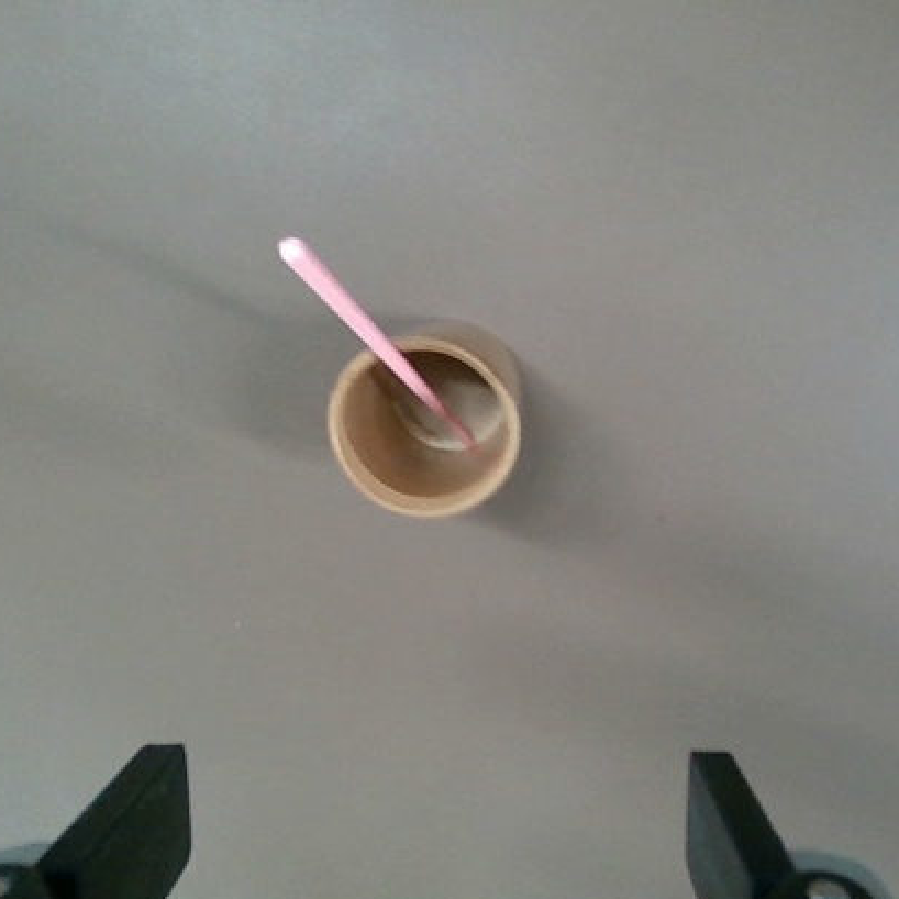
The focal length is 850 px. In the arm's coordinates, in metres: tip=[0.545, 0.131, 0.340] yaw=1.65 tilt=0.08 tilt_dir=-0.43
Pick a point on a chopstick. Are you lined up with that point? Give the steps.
Chopstick: at (363, 333)
Going straight down, the gripper lands at: (493, 497)
Error right in the image ≈ -0.052 m
Error up in the image ≈ 0.075 m
Image right, in the arm's axes = (cos(yaw), sin(yaw)) = (cos(1.65), sin(1.65)) = (-0.079, 0.997)
Image up, in the arm's axes = (-sin(yaw), cos(yaw)) = (-0.997, -0.079)
Move = error right * image right + error up * image up = -0.052 * (-0.079, 0.997) + 0.075 * (-0.997, -0.079) = (-0.071, -0.058) m
Goal = tip + move = (0.545, 0.131) + (-0.071, -0.058) = (0.474, 0.073) m
Distance to move = sqrt((-0.071)^2 + (-0.058)^2) = 0.092 m
Lined up (within 0.02 m)? 0.092 >= 0.02, so no
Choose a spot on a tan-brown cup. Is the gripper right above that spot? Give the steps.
Tan-brown cup: at (425, 427)
Going straight down, the gripper lands at: (493, 497)
Error right in the image ≈ -0.042 m
Error up in the image ≈ 0.017 m
Image right, in the arm's axes = (cos(yaw), sin(yaw)) = (cos(1.65), sin(1.65)) = (-0.079, 0.997)
Image up, in the arm's axes = (-sin(yaw), cos(yaw)) = (-0.997, -0.079)
Move = error right * image right + error up * image up = -0.042 * (-0.079, 0.997) + 0.017 * (-0.997, -0.079) = (-0.014, -0.043) m
Goal = tip + move = (0.545, 0.131) + (-0.014, -0.043) = (0.531, 0.088) m
Distance to move = sqrt((-0.014)^2 + (-0.043)^2) = 0.045 m
Lined up (within 0.02 m)? 0.045 >= 0.02, so no
